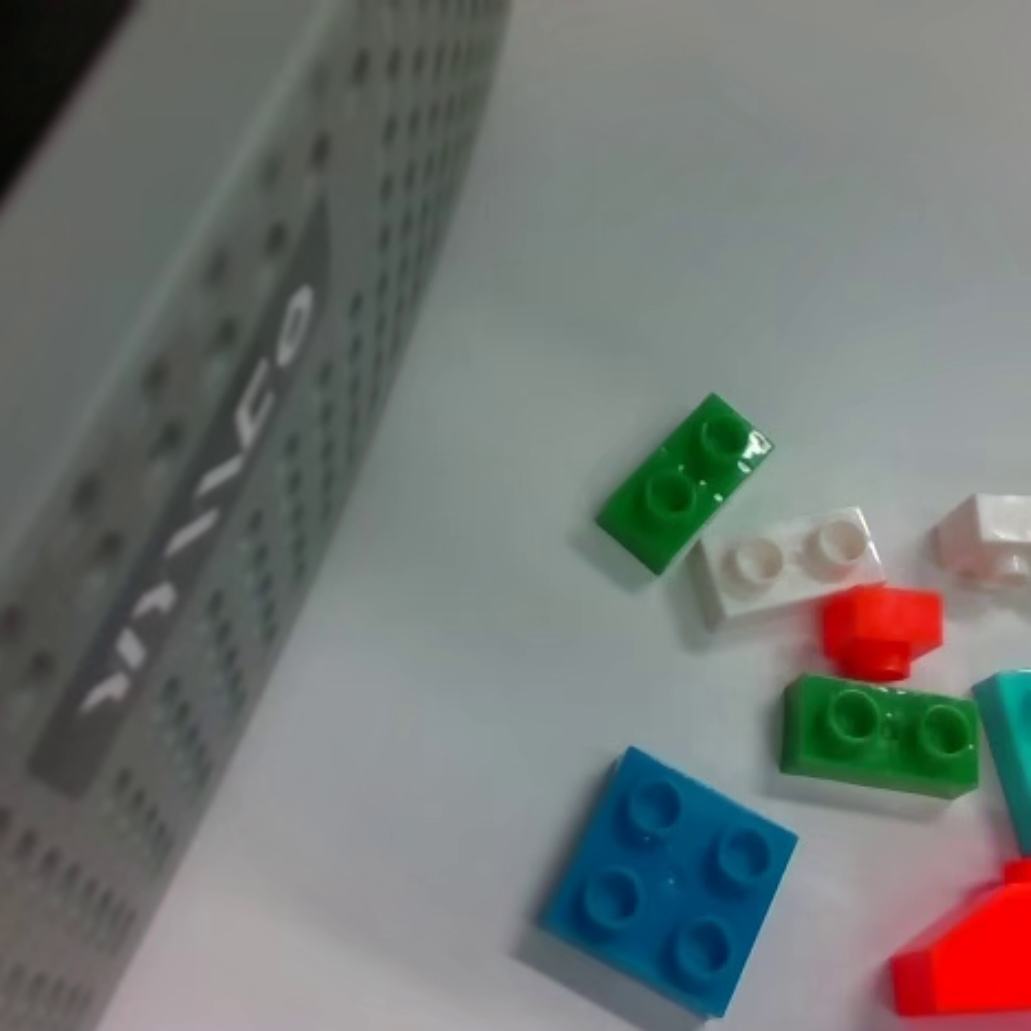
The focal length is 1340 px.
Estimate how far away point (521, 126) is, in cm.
26.9
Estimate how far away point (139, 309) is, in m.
0.07
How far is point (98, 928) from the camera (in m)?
0.16
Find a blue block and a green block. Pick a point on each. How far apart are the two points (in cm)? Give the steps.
Blue block: pixel (668, 908), depth ≈ 20.8 cm
Green block: pixel (686, 483), depth ≈ 23.3 cm
Gap across the image ≈ 6.7 cm
Depth gap = 23.3 - 20.8 = 2.5 cm
Straight-line distance = √(gap across the image² + depth gap²) = √(6.7² + 2.5²) = 7.2 cm
